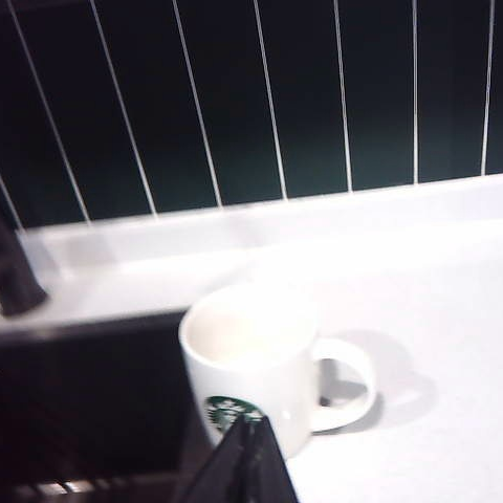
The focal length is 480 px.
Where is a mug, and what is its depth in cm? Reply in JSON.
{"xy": [253, 348], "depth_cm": 35.2}
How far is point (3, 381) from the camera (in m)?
0.47
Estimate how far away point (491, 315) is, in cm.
42.2
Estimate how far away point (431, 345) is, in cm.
39.8
